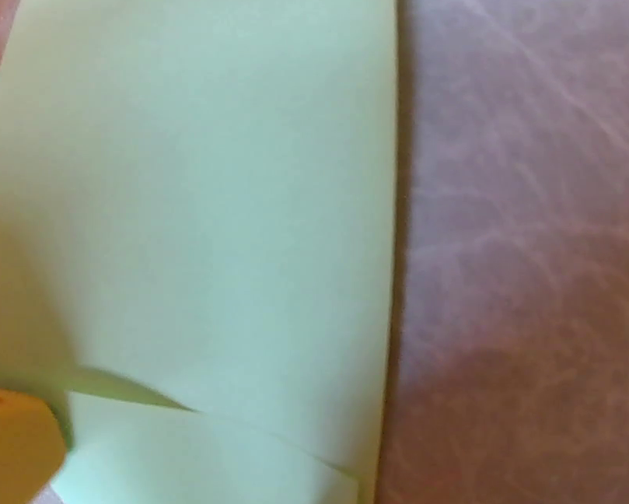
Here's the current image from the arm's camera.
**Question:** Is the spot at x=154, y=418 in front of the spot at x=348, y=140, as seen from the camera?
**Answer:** nope

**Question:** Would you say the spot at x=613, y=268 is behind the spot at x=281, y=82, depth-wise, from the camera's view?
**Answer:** nope

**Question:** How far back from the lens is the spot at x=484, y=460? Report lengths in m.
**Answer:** Estimated at 0.069 meters.

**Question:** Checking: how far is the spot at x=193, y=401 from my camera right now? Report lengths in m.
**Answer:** Around 0.091 meters.

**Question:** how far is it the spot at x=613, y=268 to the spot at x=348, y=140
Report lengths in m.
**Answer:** I get 0.040 meters.

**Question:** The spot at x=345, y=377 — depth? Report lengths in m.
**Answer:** The spot at x=345, y=377 sits about 0.078 meters away.

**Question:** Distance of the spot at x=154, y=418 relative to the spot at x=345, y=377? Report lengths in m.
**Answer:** 0.042 meters

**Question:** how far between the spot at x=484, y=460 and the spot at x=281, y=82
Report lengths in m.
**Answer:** I get 0.064 meters.

